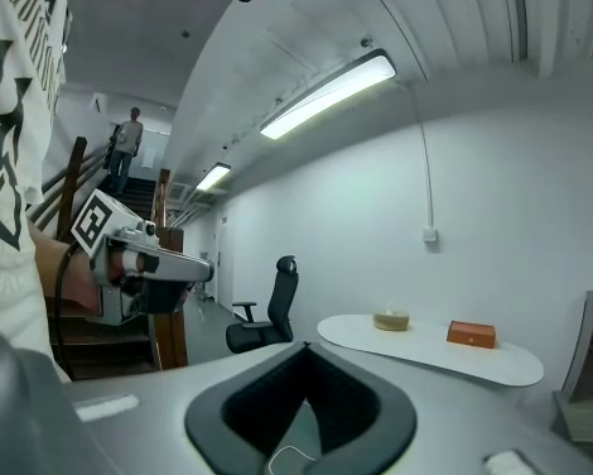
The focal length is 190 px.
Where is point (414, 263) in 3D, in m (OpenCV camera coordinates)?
(0.812, 0.170, 1.171)

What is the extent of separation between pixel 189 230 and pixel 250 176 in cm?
439.2

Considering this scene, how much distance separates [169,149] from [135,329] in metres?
2.050

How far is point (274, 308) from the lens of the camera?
179.7 cm

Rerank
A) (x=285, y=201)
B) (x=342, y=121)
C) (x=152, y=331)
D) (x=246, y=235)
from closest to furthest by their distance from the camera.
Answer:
(x=152, y=331) → (x=342, y=121) → (x=285, y=201) → (x=246, y=235)

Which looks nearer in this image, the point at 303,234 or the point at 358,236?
the point at 358,236

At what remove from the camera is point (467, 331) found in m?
0.686

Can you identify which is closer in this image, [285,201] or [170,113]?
[285,201]

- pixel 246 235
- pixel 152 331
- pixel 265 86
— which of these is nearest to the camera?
pixel 152 331

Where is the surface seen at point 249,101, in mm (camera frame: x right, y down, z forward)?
(-473, -1333, 1663)

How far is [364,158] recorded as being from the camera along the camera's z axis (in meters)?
1.553

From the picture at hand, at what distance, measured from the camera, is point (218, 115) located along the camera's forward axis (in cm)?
184.6

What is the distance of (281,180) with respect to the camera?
2.451 meters

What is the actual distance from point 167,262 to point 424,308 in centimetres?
141.1

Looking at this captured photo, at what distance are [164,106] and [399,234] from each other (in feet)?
21.619

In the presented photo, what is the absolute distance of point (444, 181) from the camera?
105.2 cm

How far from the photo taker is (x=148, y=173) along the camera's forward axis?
212.49 inches

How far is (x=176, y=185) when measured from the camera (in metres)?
3.469

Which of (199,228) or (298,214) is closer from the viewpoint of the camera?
(298,214)

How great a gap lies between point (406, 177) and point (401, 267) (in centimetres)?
66.1

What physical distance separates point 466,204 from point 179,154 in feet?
9.877

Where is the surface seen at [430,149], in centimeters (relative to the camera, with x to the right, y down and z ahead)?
(94.3, -64.3, 112.7)

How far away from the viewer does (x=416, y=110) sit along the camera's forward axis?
47.16 inches
